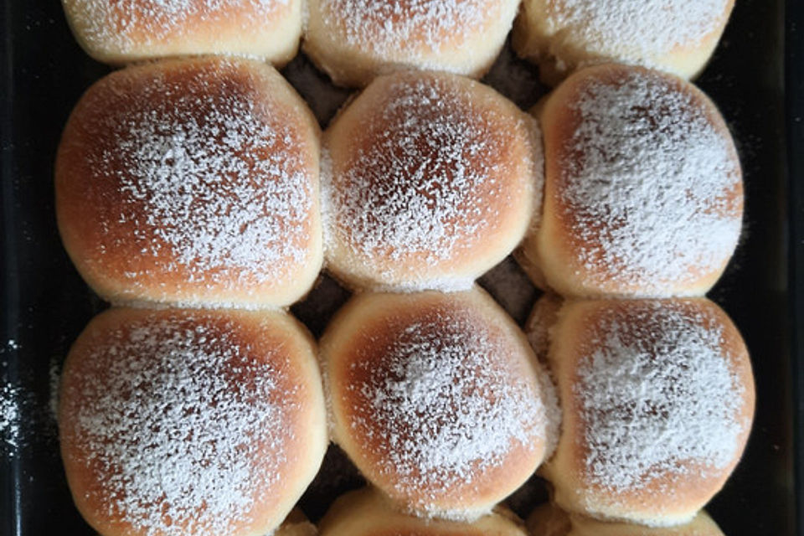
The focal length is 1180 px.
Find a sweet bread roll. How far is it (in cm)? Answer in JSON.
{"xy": [191, 186], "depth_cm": 35.5}
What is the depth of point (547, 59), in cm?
40.7
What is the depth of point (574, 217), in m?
0.378
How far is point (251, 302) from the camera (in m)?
0.369
